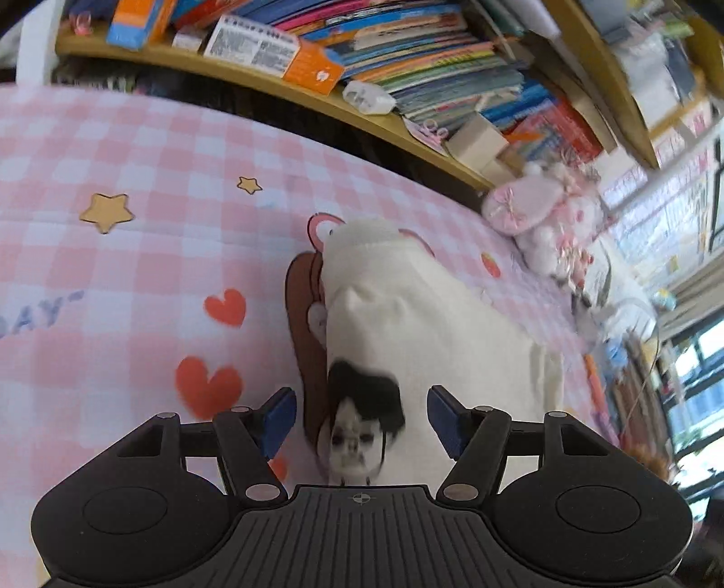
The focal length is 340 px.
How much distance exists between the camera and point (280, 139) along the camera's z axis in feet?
1.123

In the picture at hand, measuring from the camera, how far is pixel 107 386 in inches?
5.05

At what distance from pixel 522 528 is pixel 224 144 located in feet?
1.142

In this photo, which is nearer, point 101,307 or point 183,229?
point 101,307

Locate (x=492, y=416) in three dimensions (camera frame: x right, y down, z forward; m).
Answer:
(0.039, 0.031, 0.094)

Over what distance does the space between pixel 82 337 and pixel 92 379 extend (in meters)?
0.024

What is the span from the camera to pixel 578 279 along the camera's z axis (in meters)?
0.592

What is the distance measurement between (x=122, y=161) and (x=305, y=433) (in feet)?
0.803

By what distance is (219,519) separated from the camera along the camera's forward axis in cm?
5.0

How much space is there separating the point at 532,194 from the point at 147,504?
0.600m

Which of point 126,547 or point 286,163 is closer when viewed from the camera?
point 126,547

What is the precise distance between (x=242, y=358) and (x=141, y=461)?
124 millimetres

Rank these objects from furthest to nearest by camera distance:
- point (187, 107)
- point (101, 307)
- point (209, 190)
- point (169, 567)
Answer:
1. point (187, 107)
2. point (209, 190)
3. point (101, 307)
4. point (169, 567)

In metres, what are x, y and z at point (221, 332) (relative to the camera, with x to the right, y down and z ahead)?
(-0.082, 0.011, 0.184)

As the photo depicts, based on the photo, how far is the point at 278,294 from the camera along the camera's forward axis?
8.81 inches

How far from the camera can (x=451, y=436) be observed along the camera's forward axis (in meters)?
0.108

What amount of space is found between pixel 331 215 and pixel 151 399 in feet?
0.759

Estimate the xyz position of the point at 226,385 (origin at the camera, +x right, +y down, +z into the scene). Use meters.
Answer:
(-0.073, 0.039, 0.169)

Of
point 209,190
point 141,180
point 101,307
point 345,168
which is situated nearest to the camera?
point 101,307

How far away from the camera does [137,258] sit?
17.2 centimetres

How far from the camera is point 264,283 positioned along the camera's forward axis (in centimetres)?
22.2

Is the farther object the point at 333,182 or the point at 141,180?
the point at 333,182

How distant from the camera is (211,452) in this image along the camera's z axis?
0.081 meters
